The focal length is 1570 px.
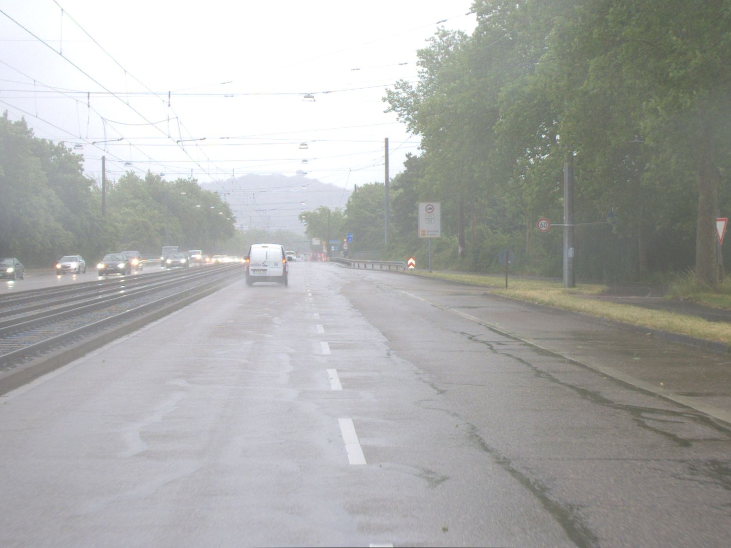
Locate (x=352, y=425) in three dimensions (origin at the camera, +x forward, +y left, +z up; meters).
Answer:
(13.67, 0.11, -1.31)

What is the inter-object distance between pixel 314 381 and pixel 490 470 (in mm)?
7533

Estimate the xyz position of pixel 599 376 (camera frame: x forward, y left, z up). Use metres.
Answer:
(19.19, -2.87, -1.25)

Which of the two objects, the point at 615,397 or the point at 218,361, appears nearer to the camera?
the point at 615,397

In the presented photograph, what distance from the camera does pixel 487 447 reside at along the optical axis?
12.3 meters

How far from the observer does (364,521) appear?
893cm

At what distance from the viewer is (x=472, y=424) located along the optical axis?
13.8m

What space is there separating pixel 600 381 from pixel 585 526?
10.1 m

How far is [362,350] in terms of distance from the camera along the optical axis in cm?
2420

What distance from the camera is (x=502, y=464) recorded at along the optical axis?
37.2 ft

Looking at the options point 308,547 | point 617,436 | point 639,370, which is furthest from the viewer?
point 639,370

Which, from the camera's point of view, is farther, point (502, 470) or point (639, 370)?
point (639, 370)

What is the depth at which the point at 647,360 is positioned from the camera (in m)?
22.0

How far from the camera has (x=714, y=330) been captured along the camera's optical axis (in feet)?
86.9

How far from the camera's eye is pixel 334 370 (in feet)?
65.9

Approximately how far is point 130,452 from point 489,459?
2.69 metres

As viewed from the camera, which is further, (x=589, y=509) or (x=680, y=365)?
(x=680, y=365)

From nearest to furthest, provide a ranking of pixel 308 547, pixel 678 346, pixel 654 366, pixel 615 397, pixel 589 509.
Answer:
pixel 308 547 → pixel 589 509 → pixel 615 397 → pixel 654 366 → pixel 678 346

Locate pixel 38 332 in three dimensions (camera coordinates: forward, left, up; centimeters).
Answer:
(3124, 651, -117)

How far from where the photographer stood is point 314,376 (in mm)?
19118

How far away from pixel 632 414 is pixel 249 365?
6.93 meters

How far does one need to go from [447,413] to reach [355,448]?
110 inches

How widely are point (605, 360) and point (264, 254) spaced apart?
1710 inches
